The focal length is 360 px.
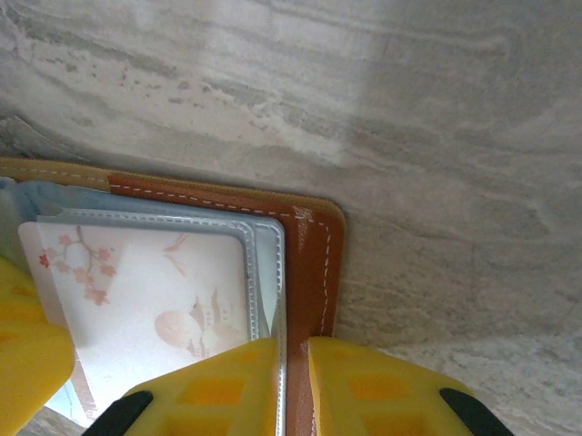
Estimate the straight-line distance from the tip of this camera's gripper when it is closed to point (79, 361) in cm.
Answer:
6.2

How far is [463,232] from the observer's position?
0.067 m

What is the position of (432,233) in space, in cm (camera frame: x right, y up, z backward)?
(2.7, -0.3, -6.9)

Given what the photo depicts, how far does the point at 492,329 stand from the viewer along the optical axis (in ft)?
0.244

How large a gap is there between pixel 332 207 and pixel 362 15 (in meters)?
0.035

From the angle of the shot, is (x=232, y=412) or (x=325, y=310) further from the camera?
(x=325, y=310)

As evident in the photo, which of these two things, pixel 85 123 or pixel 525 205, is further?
pixel 85 123

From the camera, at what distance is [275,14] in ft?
0.199

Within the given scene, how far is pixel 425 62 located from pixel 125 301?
0.279ft

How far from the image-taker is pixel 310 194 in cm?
7.4

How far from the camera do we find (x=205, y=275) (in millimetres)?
83

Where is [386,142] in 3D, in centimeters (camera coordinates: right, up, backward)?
(1.7, 1.4, -6.4)

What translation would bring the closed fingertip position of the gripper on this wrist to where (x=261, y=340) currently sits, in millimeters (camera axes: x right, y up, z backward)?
(-9, 6, 7)

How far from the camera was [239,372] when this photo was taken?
0.071m

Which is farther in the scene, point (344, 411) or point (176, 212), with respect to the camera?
point (176, 212)

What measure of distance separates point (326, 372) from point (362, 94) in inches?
2.08

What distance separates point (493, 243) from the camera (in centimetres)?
6.6

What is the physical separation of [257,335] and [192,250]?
2.8 centimetres

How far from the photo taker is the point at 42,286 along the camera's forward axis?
0.089m

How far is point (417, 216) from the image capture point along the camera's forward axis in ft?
0.225

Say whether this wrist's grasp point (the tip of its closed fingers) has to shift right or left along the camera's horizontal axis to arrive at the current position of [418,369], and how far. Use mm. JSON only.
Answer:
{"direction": "right", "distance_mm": 24}

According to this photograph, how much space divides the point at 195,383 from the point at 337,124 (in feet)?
0.188

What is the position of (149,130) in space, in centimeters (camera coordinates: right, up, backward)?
(-3.3, 2.0, -8.1)

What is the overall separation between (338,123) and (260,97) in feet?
0.053
